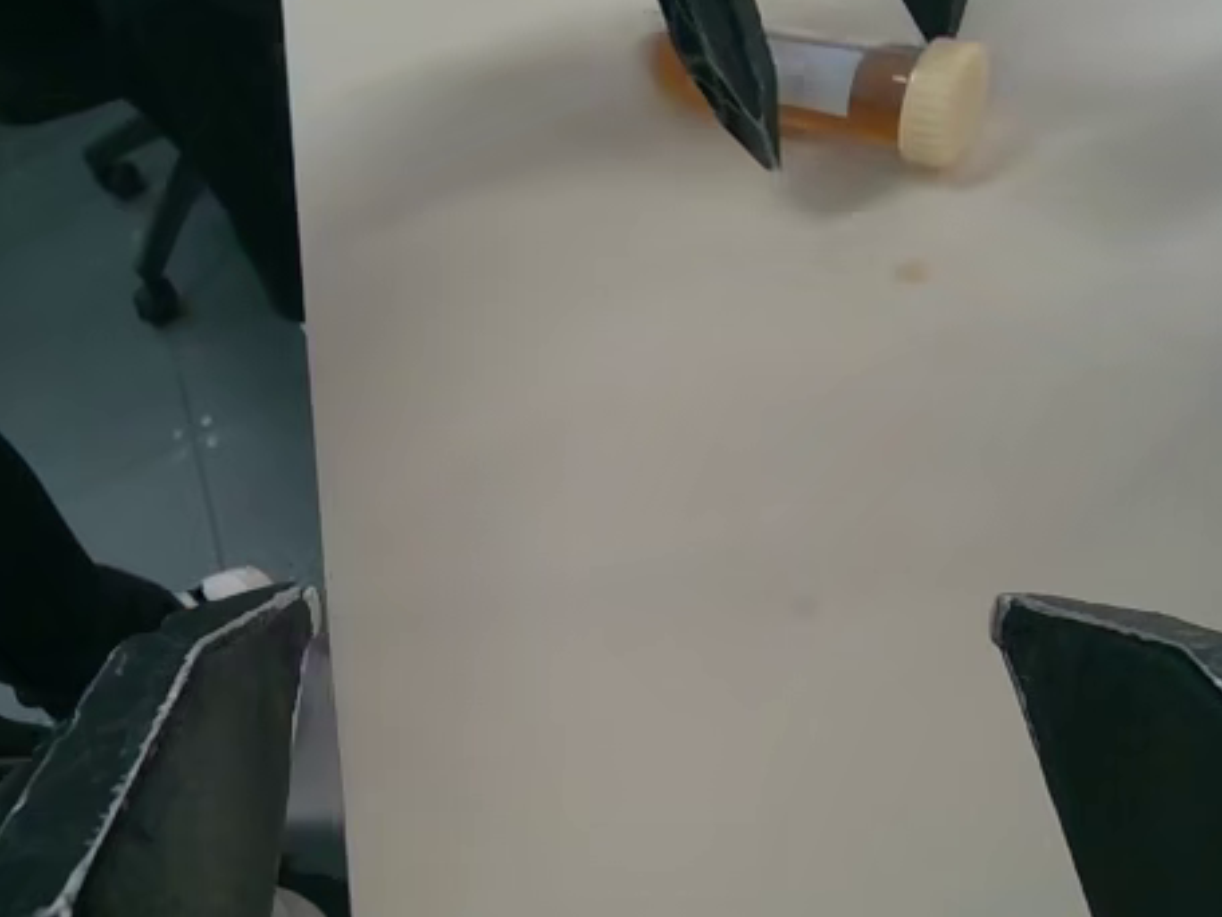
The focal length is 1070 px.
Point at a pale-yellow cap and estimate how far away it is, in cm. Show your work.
Pixel: (944, 103)
Edge pixels: (928, 167), (959, 42)
Apparent size = √((959 - 928)² + (167 - 42)²) = 129 px
Actual size ≈ 3.3 cm
Depth = focal length × actual size / apparent size = 1070 × 3.3 / 129 = 27.4 cm
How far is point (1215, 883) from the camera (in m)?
0.07
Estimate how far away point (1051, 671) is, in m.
0.09
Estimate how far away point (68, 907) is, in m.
0.06
